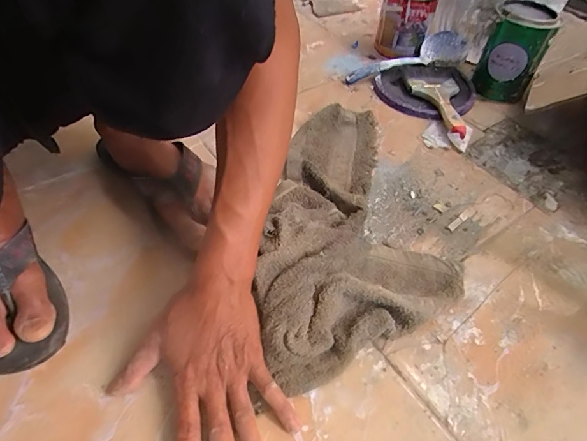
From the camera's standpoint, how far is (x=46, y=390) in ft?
1.22

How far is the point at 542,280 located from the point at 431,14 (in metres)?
0.54

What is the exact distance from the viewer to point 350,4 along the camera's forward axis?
93.8 centimetres

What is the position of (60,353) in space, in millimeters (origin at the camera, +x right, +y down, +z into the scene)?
(-227, 129, 395)

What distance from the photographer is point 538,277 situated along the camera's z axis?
462 mm

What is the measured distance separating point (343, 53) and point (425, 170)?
1.204 ft

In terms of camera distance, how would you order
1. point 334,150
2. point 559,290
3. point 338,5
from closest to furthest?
1. point 559,290
2. point 334,150
3. point 338,5

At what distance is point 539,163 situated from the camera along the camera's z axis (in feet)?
1.97

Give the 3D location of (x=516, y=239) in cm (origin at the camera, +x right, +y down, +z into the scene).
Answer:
(29.1, 2.5, 50.0)

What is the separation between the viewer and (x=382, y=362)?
39.5 cm

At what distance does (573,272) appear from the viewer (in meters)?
0.47

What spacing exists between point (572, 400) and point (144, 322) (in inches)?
17.06

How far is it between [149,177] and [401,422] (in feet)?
1.22

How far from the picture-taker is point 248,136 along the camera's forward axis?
0.35m

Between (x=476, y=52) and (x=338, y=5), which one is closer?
(x=476, y=52)

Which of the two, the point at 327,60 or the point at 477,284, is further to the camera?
the point at 327,60

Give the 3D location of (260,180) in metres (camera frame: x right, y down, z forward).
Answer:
(-0.030, -0.036, 0.361)

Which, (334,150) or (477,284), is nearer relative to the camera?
(477,284)

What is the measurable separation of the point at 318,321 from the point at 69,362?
24.3cm

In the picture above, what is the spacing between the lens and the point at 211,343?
355 mm

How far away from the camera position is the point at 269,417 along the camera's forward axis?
0.36m

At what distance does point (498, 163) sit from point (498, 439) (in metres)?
0.40

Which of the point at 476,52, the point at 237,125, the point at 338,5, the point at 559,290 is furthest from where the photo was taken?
the point at 338,5
